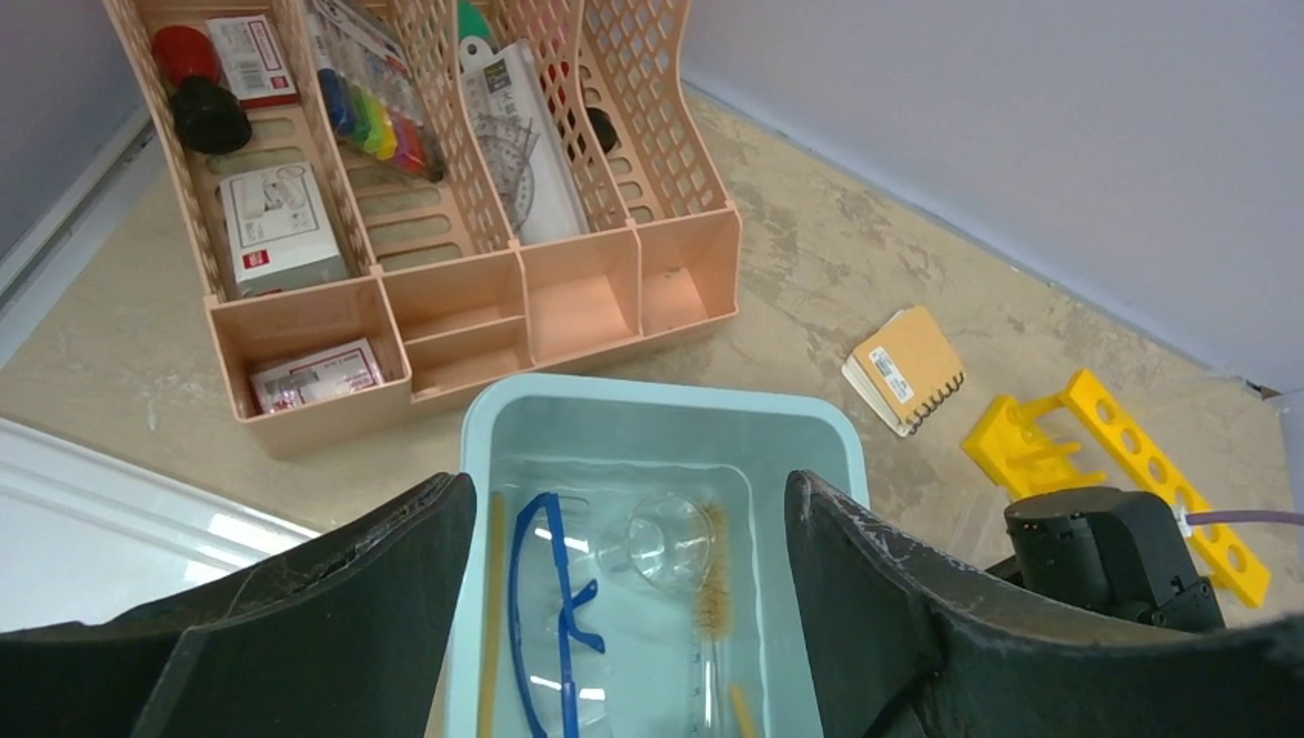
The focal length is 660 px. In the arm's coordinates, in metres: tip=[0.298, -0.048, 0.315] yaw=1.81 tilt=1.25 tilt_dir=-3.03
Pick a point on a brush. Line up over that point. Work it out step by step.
Brush: pixel (712, 618)
Where the gripper would land: (477, 590)
Gap right in the image: about 0.141 m
Gap up in the image: about -0.015 m
Image right, in the arm's axes = (cos(yaw), sin(yaw)) = (cos(1.81), sin(1.81)) = (-0.237, 0.972)
Image up, in the arm's axes = (-sin(yaw), cos(yaw)) = (-0.972, -0.237)
Move = gap right * image right + gap up * image up = 0.141 * (-0.237, 0.972) + (-0.015) * (-0.972, -0.237) = (-0.019, 0.141) m
New position = tip + move = (0.298, -0.048) + (-0.019, 0.141) = (0.279, 0.093) m
Distance to move = sqrt((-0.019)^2 + 0.141^2) = 0.142 m
Lined up already (within 0.02 m)? 0.142 >= 0.02, so no
